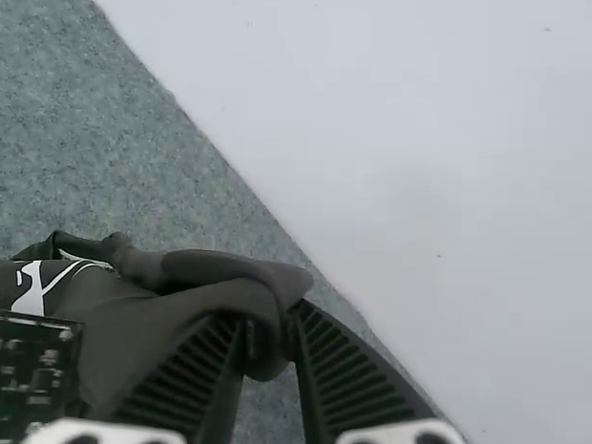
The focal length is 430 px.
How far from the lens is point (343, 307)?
476 mm

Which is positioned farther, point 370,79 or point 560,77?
point 370,79

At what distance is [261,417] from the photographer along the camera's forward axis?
1.221 feet

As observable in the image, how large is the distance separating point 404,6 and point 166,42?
0.817 ft

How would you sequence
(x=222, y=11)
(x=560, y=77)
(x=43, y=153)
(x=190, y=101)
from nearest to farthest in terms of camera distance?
(x=560, y=77) < (x=43, y=153) < (x=222, y=11) < (x=190, y=101)

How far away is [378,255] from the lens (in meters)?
0.443

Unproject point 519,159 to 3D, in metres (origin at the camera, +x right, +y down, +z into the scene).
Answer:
(0.176, -0.049, 0.336)

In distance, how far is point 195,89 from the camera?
1.497 feet

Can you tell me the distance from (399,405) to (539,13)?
0.306 metres

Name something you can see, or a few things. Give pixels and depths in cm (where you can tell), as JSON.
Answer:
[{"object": "white wall", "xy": [419, 135], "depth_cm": 36.5}, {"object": "fabric", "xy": [228, 285]}]

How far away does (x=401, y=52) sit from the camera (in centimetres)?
34.0

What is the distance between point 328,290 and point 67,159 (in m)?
0.282

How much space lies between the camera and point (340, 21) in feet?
1.148

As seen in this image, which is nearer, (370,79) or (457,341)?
(370,79)

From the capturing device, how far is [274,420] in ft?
1.241

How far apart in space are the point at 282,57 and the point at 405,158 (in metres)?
0.144

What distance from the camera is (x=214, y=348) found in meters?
0.100

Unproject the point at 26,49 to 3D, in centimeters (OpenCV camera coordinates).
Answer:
(-23.0, -14.8, 37.1)
